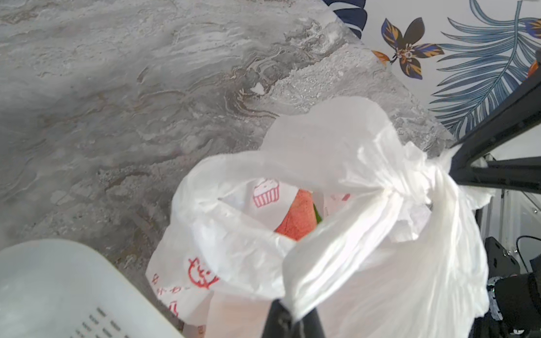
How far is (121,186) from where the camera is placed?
317 mm

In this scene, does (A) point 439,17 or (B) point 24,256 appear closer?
(B) point 24,256

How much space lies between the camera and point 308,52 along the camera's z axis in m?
0.520

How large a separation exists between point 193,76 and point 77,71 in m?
0.119

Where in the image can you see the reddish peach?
(296, 217)

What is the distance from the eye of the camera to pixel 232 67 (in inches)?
17.07

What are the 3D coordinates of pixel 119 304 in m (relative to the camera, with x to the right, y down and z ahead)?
(-0.077, 0.064, 0.184)

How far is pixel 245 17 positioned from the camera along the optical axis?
48.6cm

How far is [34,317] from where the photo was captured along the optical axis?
0.623 feet

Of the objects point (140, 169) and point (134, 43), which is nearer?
point (140, 169)

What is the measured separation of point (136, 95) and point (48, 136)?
0.287 ft

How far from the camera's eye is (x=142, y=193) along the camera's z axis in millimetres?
323

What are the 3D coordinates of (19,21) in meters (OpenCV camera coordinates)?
(-0.249, -0.140, 0.335)

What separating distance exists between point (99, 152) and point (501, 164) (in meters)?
0.328

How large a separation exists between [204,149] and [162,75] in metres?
0.097

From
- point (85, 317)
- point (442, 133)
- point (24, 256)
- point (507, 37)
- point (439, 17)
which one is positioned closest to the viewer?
point (24, 256)

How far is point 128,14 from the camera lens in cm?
39.2

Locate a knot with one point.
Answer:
[406,192]

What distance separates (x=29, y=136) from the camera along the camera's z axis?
0.986 feet
